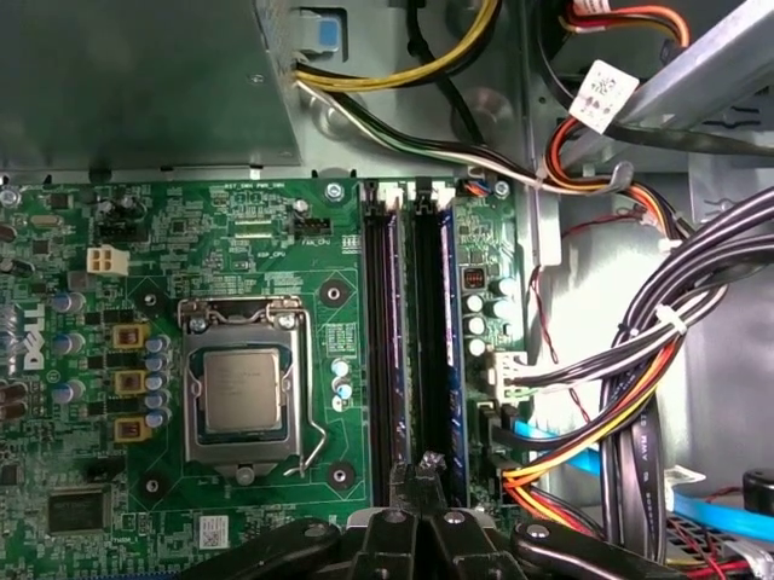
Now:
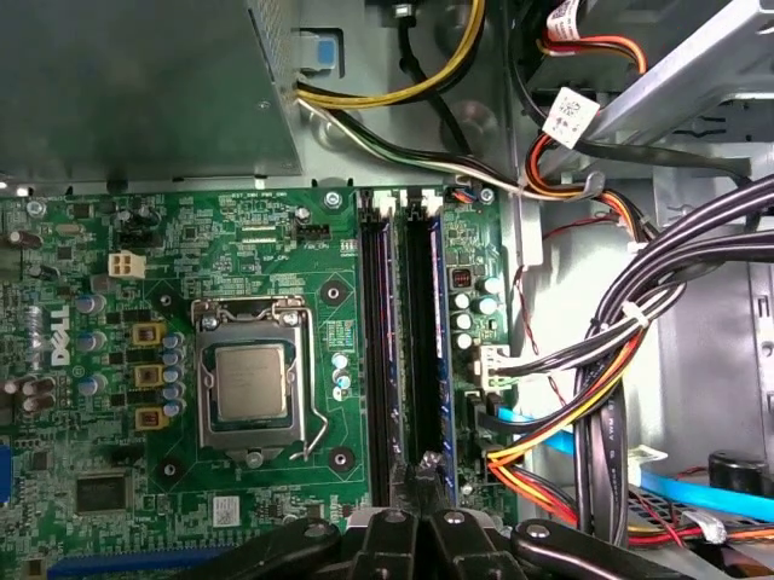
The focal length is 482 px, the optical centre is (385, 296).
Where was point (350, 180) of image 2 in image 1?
[353, 171]
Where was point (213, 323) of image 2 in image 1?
[202, 325]
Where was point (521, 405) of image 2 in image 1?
[540, 419]
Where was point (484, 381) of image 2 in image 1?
[499, 391]
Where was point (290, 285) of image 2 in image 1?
[287, 285]
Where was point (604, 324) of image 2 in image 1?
[634, 330]
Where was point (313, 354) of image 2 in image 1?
[311, 360]
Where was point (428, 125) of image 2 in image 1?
[438, 112]
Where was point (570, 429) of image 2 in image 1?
[596, 447]
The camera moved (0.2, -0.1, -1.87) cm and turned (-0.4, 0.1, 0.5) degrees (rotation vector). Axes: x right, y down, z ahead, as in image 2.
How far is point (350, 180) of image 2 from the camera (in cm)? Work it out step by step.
Match in image 1: (353, 171)
Lens distortion: small
With the camera's turn undone = (353, 171) rotated by (0.4, -0.1, -0.5) degrees = (351, 168)
Disparity in y = 168 − 180 = -12 px
Pixels from centre = 168 − 296 = -128 px
Depth = (focal length × move down − pixels from centre × move ahead) / disparity = (482 × (-0.1) − (-128) × (-1.87)) / (-12) = (-48.2 − 239.36) / (-12) = -287.56 / (-12) = 24.0 cm
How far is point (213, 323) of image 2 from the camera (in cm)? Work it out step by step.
Match in image 1: (202, 325)
Lens distortion: small
With the camera's turn undone = (202, 325) rotated by (0.4, -0.1, -0.5) degrees = (201, 323)
Disparity in x = 201 − 213 = -12 px
Pixels from centre = 201 − 385 = -184 px
Depth = (focal length × move right − pixels from centre × move ahead) / disparity = (482 × 0.2 − (-184) × (-1.87)) / (-12) = (96.4 − 344.08) / (-12) = -247.68 / (-12) = 20.6 cm
